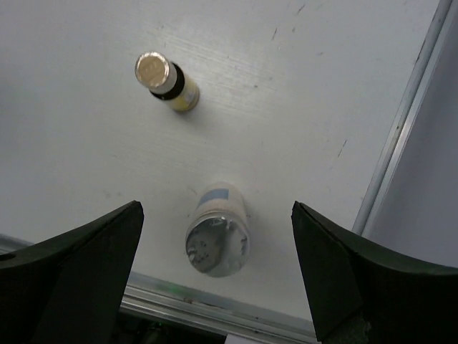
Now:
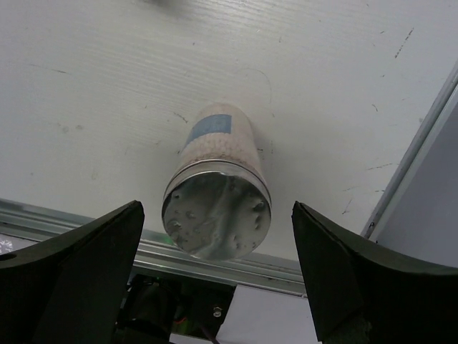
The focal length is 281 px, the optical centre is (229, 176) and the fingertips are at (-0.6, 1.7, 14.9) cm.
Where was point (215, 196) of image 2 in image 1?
[218, 232]
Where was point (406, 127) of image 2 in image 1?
[352, 203]
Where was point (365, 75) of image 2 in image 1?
[319, 167]
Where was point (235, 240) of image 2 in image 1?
[228, 261]
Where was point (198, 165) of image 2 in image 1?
[208, 214]
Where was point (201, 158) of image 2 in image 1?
[209, 211]
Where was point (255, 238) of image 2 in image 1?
[241, 260]
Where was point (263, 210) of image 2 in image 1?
[246, 242]
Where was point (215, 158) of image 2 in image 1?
[218, 210]
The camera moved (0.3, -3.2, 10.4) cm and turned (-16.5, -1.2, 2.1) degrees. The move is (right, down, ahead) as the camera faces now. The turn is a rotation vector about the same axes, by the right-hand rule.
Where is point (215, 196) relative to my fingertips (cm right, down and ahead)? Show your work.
Match in image 1: (218, 232)
Lens distortion: small
Corrected for the turn = (218, 232) rotated by (16.5, 1.2, -2.1) degrees = (225, 151)
Disparity in y = 151 − 196 = -45 px
Pixels from centre = 151 − 176 = -25 px
Depth = (focal length × move down − pixels from centre × move ahead) / disparity = (281 × (-3.2) − (-25) × 10.4) / (-45) = (-899.2 − (-260)) / (-45) = -639.2 / (-45) = 14.2 cm
Right of the camera = (x − centre x) × depth / focal length = (215 − 229) × 14.2 / 281 = -0.7 cm
Down from the camera = (y − centre y) × depth / focal length = (196 − 176) × 14.2 / 281 = 1.0 cm
Offset = (right, down, depth) − fingertips = (-0.7, 1.0, 14.2) − (-0.6, 1.7, 14.9) = (-0.1, -0.7, -0.7) cm
Between the fingers? yes
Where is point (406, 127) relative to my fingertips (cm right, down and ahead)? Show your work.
Match in image 1: (352, 203)
Lens distortion: small
Corrected for the turn = (352, 203) rotated by (16.5, 1.2, -2.1) degrees = (361, 116)
Disparity in x = 361 − 406 = -45 px
Pixels from centre = 361 − 229 = 132 px
Depth = (focal length × move right − pixels from centre × move ahead) / disparity = (281 × 0.3 − 132 × 10.4) / (-45) = (84.3 − 1372.8) / (-45) = -1288.5 / (-45) = 28.6 cm
Right of the camera ≈ 18.3 cm
Down from the camera ≈ -5.0 cm
Offset = (right, down, depth) − fingertips = (18.3, -5.0, 28.6) − (-0.6, 1.7, 14.9) = (18.9, -6.7, 13.7) cm
Between the fingers? no
